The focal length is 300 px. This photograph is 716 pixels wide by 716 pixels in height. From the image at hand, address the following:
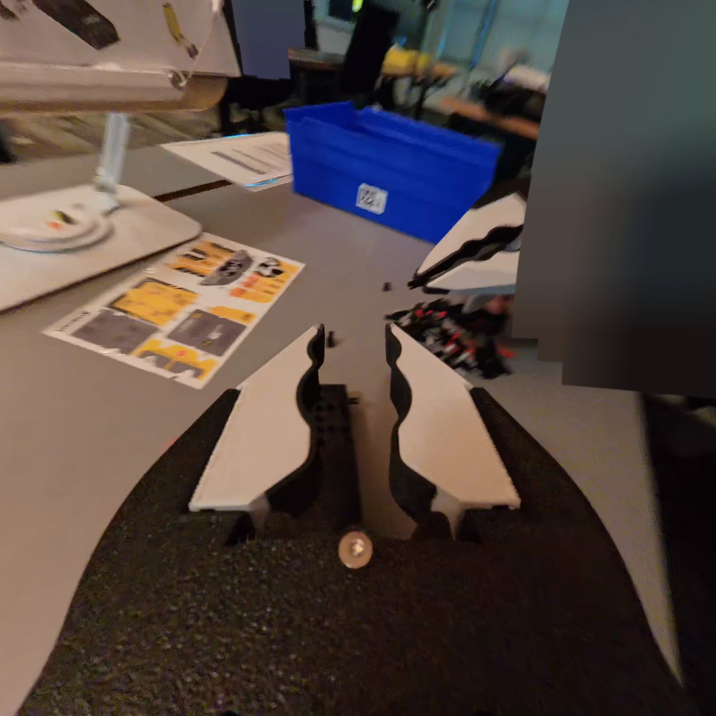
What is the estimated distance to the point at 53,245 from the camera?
0.279 metres

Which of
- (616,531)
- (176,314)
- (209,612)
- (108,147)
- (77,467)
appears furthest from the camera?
(108,147)

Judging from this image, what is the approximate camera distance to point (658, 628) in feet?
0.548

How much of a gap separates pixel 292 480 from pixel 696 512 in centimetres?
30.3

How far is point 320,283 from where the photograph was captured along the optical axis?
1.087ft

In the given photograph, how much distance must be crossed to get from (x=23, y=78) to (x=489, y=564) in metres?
0.318

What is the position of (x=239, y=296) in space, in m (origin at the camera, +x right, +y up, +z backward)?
(-0.116, 0.060, -0.294)

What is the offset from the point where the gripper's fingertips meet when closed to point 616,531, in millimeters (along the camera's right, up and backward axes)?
(173, -130, -48)

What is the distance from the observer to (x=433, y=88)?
4198 mm

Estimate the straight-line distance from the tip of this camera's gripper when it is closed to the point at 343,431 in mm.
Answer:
72

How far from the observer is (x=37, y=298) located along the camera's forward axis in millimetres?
247

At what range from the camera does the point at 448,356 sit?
0.283 metres

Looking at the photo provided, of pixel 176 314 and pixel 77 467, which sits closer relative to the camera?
pixel 77 467

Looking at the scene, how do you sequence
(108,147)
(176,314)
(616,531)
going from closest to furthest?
(616,531) < (176,314) < (108,147)

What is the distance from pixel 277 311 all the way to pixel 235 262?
9.1cm

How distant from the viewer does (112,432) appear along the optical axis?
18.8 cm

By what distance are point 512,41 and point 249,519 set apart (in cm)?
747.9

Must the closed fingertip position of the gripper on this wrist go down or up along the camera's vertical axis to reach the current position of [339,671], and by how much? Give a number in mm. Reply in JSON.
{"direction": "down", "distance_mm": 56}

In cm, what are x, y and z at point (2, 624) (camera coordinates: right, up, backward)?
(-15.2, -11.4, -12.8)

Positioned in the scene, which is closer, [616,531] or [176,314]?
[616,531]

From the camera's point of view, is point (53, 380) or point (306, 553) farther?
point (53, 380)

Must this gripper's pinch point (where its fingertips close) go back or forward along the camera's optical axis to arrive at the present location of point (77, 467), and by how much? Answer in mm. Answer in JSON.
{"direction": "forward", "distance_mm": 19}

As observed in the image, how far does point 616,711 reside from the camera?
37mm

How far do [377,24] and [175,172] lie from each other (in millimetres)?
1997

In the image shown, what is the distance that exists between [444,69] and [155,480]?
17.011 feet

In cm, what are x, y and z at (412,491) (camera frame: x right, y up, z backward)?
(1.3, -3.2, -7.1)

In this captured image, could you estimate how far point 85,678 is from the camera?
4.0cm
